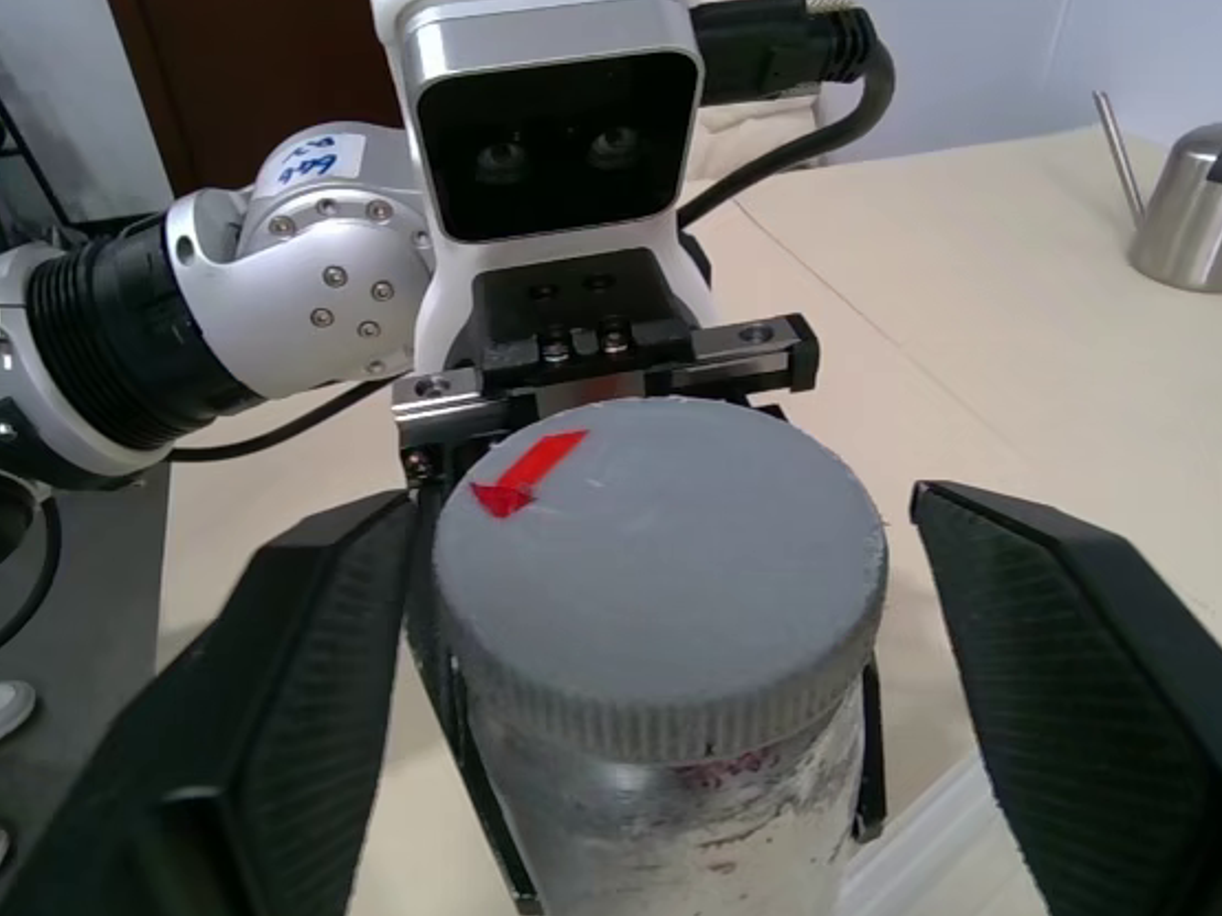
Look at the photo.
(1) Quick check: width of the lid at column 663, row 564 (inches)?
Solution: Roughly 1.6 inches.
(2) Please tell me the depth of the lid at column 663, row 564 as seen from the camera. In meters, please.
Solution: Depth: 0.080 meters.
